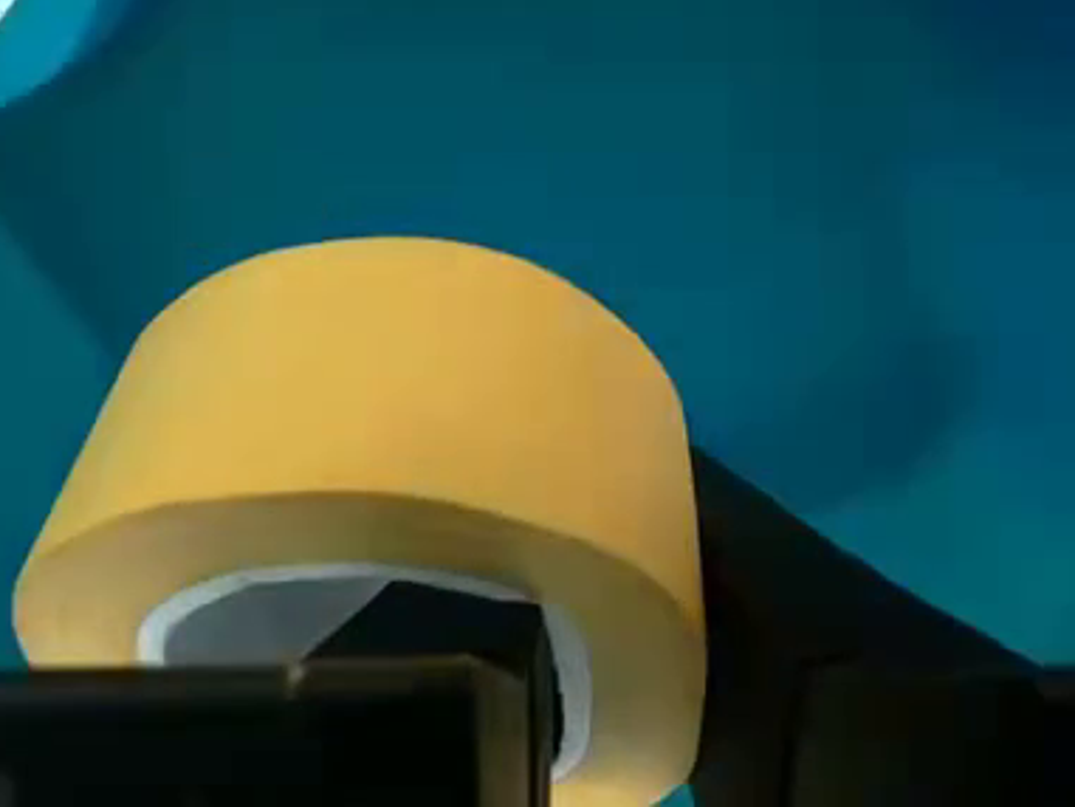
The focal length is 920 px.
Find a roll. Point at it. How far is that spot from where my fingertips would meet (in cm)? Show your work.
Where the fingertips would meet: pixel (594, 468), depth ~ 11.0 cm
Roll: pixel (393, 416), depth ~ 6.9 cm
Forward = object depth - fingertip depth = 6.9 - 11.0 = -4.1 cm
Right of the fingertips ~ -1.9 cm
Down from the fingertips ~ -1.1 cm
Straight-line distance = sqrt(forward**2 + right**2 + down**2) = sqrt((-4.1)**2 + (-1.9)**2 + (-1.1)**2) = 4.7 cm
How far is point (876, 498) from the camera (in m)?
0.23
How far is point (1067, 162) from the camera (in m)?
0.19
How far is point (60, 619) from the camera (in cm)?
7.8
